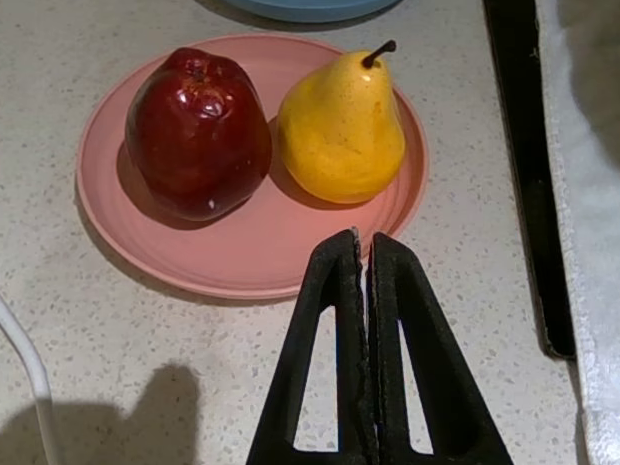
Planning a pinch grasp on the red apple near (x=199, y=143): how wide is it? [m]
The true width of the red apple near (x=199, y=143) is 0.070 metres.
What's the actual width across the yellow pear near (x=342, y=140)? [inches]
The yellow pear near (x=342, y=140) is approximately 2.6 inches in width.
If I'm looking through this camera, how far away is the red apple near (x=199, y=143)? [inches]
From the viewpoint of this photo, the red apple near (x=199, y=143) is 12.4 inches away.
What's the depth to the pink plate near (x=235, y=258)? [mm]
The camera sees the pink plate near (x=235, y=258) at a depth of 357 millimetres.
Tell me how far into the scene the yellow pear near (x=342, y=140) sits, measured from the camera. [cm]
The camera sees the yellow pear near (x=342, y=140) at a depth of 33.6 centimetres.
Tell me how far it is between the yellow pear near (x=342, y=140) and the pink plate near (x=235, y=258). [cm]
Taking depth into account, the yellow pear near (x=342, y=140) and the pink plate near (x=235, y=258) are 8.5 centimetres apart.
